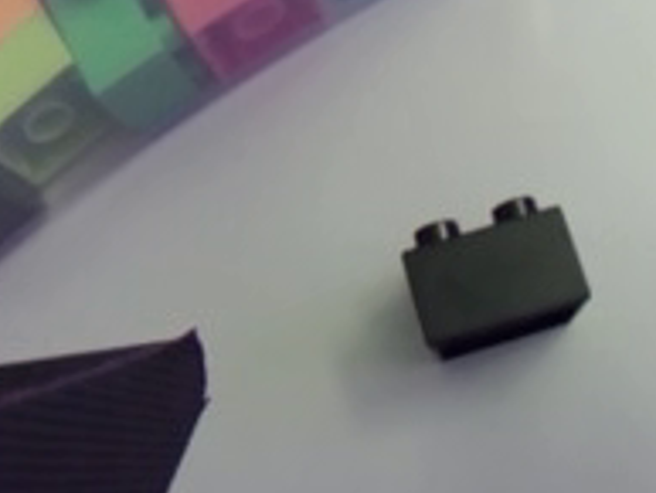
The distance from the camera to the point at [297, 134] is 18.7 cm.
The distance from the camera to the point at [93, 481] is 8.2 cm.
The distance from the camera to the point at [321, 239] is 18.0 cm.
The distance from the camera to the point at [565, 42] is 17.9 cm.
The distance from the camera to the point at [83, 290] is 18.9 cm.
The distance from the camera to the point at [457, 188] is 17.6 cm.
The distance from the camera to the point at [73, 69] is 14.5 cm.
